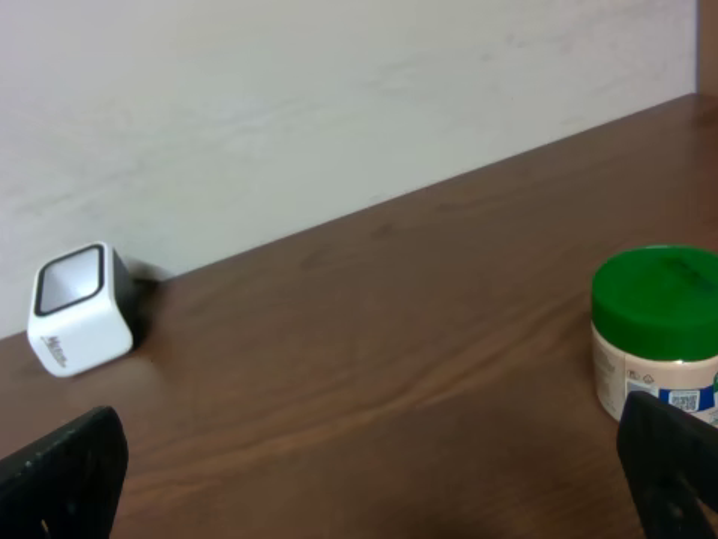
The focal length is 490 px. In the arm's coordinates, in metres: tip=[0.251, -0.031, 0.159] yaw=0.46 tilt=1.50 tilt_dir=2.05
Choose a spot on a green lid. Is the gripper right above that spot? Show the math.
Green lid: pixel (669, 309)
Spot straight below the gripper: below the image
Gap right in the image ~ 0.120 m
Gap up in the image ~ 0.119 m
Image right, in the arm's axes = (cos(yaw), sin(yaw)) = (cos(0.46), sin(0.46)) = (0.896, 0.444)
Image up, in the arm's axes = (-sin(yaw), cos(yaw)) = (-0.444, 0.896)
Move = gap right * image right + gap up * image up = 0.120 * (0.896, 0.444) + 0.119 * (-0.444, 0.896) = (0.055, 0.160) m
Target = tip + move = (0.251, -0.031) + (0.055, 0.160) = (0.306, 0.129) m
Distance to move = sqrt(0.055**2 + 0.160**2) = 0.169 m
Lined up (within 0.02 m)? 0.169 >= 0.02, so no
